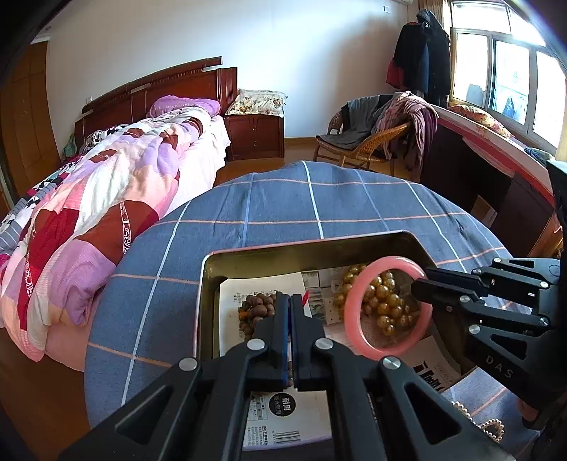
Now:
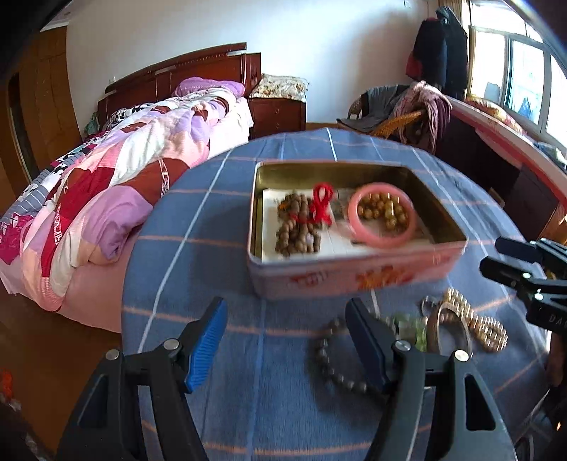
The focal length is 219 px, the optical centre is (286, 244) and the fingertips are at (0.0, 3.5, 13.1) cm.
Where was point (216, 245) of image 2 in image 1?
[167, 368]
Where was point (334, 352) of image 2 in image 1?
out of view
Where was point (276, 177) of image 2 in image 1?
[235, 261]
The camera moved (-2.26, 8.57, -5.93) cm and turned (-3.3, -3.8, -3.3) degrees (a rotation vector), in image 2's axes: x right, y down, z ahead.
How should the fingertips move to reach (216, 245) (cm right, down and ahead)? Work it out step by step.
Same point in image 1: (167, 368)
Lens distortion: too large to triangulate
Estimated depth ≈ 20.6 cm
Right of the camera ≈ -6.8 cm
Down from the camera ≈ 0.1 cm
From the fingertips = (right, down, depth) - fingertips = (-6.8, 0.1, 20.6) - (0.0, 3.5, 13.1) = (-6.8, -3.4, 7.5) cm
Would closing now pinch that exact spot? no
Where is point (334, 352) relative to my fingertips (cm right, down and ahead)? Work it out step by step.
Same point in image 1: out of view, so can't triangulate
Estimated depth ≈ 13.8 cm
Right of the camera ≈ 3.4 cm
Down from the camera ≈ 7.6 cm
From the fingertips = (right, down, depth) - fingertips = (3.4, 7.6, 13.8) - (0.0, 3.5, 13.1) = (3.4, 4.1, 0.7) cm
Would closing now pinch that exact spot? no
